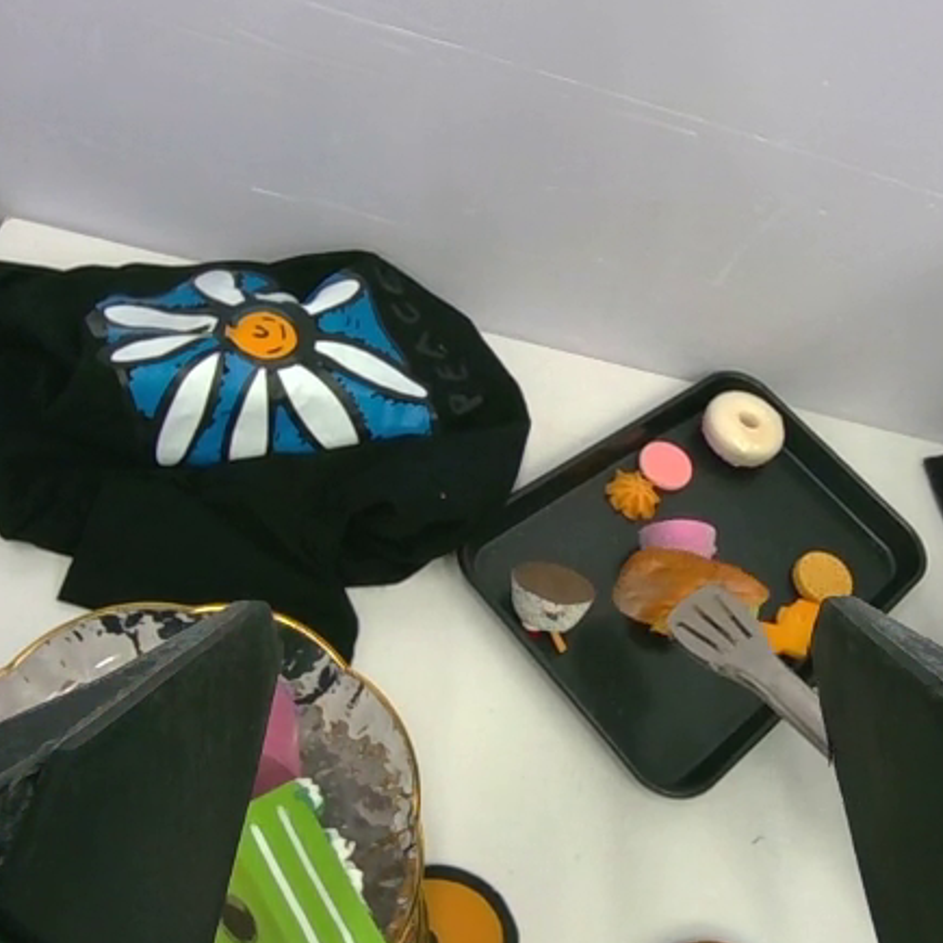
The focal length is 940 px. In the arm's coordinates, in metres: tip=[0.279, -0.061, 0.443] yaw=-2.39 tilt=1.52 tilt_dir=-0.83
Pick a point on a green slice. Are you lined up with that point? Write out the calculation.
Green slice: pixel (308, 900)
Where the gripper would land if it went straight down: (384, 899)
Gap right in the image ≈ -0.024 m
Gap up in the image ≈ -0.006 m
Image right, in the arm's axes = (cos(yaw), sin(yaw)) = (cos(-2.39), sin(-2.39)) = (-0.731, -0.683)
Image up, in the arm's axes = (-sin(yaw), cos(yaw)) = (0.683, -0.731)
Move = gap right × image right + gap up × image up = -0.024 × (-0.731, -0.683) + (-0.006) × (0.683, -0.731) = (0.013, 0.021) m
New position = tip + move = (0.279, -0.061) + (0.013, 0.021) = (0.292, -0.040) m
Distance to move = √(0.013² + 0.021²) = 0.025 m
Lined up (within 0.02 m)? 0.025 ≥ 0.02, so no
